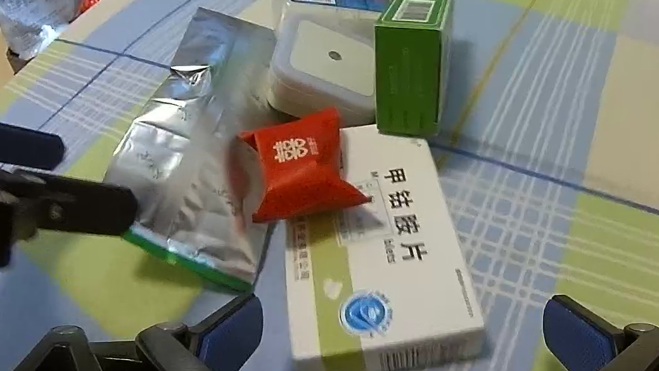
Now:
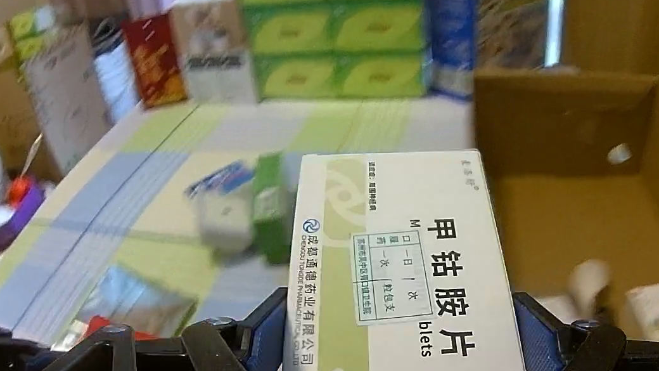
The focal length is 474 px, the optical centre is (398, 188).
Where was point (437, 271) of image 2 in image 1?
moved
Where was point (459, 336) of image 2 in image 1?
moved
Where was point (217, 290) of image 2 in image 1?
hidden
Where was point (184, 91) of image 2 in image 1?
out of view
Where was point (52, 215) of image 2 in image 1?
[80, 37]
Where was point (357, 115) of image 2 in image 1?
out of view
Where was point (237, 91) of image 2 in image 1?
out of view
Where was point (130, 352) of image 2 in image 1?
on the gripper
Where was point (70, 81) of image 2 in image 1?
out of view
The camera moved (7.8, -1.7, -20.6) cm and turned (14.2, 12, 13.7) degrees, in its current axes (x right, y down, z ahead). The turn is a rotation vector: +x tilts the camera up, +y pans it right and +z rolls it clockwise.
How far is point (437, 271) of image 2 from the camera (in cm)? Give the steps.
Match in image 1: it moved, so can't triangulate
Depth ≈ 13.6 cm
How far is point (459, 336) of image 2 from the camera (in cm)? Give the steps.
Match in image 1: it moved, so can't triangulate
Depth ≈ 12.2 cm
